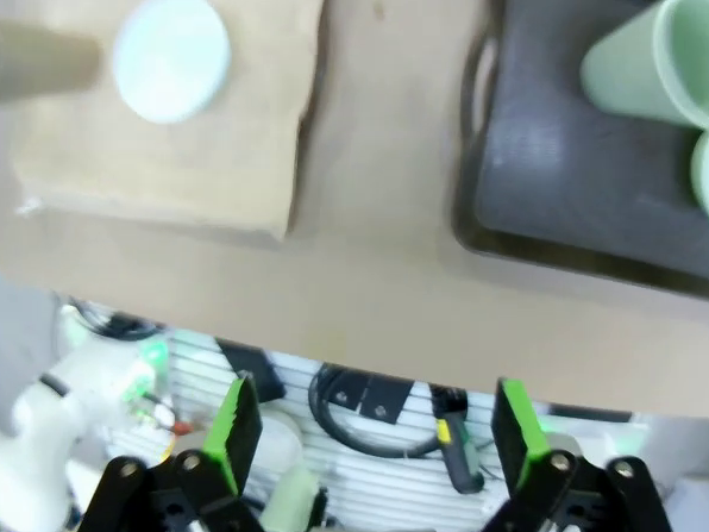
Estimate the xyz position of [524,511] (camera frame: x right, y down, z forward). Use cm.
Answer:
(3.6, 5.3, 7.8)

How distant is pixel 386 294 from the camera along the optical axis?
42.5cm

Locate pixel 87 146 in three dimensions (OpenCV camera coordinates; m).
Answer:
(-0.304, -0.135, 0.414)

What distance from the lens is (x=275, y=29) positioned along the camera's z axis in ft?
1.134

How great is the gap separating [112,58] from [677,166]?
1.937 feet

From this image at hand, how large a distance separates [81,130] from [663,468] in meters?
2.296

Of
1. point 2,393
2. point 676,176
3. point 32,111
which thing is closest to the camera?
point 676,176

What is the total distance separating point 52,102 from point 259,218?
318mm

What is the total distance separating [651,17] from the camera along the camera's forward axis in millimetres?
175

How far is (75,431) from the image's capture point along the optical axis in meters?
0.501

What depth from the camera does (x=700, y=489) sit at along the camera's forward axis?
1360 mm

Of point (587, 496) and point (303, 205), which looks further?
point (303, 205)

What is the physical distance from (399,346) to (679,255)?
31.5 cm

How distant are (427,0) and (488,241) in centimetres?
22.3

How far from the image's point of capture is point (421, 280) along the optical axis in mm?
415

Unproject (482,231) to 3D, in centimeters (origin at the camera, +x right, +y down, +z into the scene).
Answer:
(11.5, -3.1, 37.8)

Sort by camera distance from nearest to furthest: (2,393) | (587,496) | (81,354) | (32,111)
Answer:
(587,496) < (32,111) < (81,354) < (2,393)

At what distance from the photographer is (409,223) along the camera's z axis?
0.398 meters

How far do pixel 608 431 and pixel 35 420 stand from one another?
2.802 feet

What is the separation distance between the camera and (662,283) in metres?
0.351

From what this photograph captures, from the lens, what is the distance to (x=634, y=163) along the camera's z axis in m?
0.337

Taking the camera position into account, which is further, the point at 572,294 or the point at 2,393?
the point at 2,393
